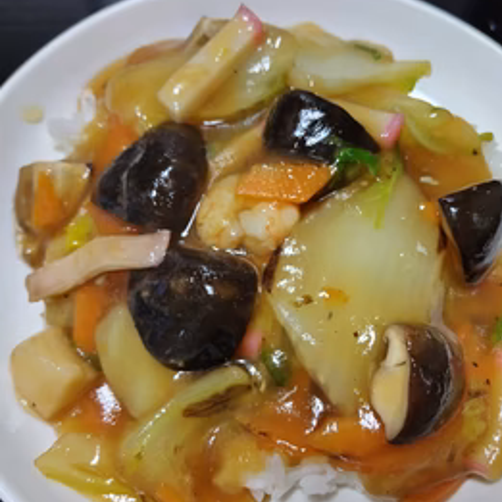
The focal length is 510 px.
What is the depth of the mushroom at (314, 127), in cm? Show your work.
Edges: (265, 124), (379, 149)
Physical size ≈ 4.6 cm
Apparent size = √((379 - 265)² + (149 - 124)²) = 117 px
Distance = focal length · physical size / apparent size = 510 · 4.6 / 117 = 20.1 cm
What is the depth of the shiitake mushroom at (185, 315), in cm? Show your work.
Edges: (127, 298), (256, 298)
Physical size ≈ 4.3 cm
Apparent size = 256 - 127 = 129 px
Distance = focal length · physical size / apparent size = 510 · 4.3 / 129 = 17.0 cm
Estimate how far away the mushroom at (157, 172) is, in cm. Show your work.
Edges: (180, 122), (131, 227)
Physical size ≈ 4.2 cm
Apparent size = √((180 - 131)² + (227 - 122)²) = 116 px
Distance = focal length · physical size / apparent size = 510 · 4.2 / 116 = 18.5 cm
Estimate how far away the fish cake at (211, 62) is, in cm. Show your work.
Edges: (254, 14), (167, 112)
Physical size ≈ 5.5 cm
Apparent size = √((254 - 167)² + (112 - 14)²) = 131 px
Distance = focal length · physical size / apparent size = 510 · 5.5 / 131 = 21.4 cm
